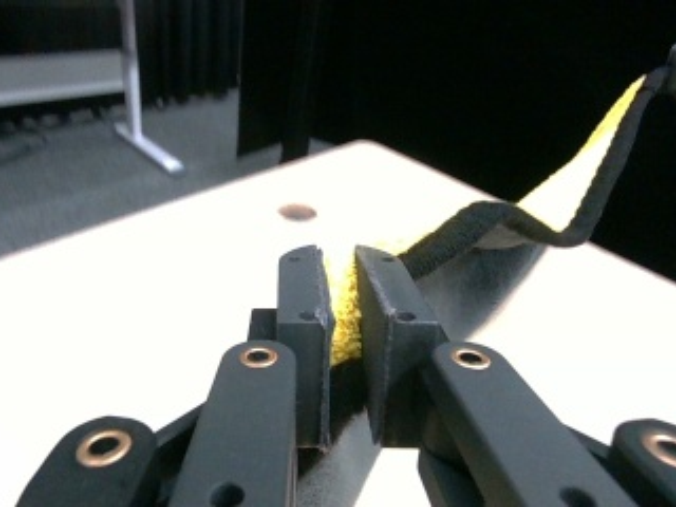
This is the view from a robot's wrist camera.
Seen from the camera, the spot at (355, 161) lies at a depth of 0.654 meters.
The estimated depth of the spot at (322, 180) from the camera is 0.589 meters.
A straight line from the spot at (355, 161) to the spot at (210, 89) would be 2.324 meters long.
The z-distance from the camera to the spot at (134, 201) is 1.700 meters.
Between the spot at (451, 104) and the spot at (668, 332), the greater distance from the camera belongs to the spot at (451, 104).
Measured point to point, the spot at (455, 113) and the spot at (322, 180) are 0.656 meters apart.
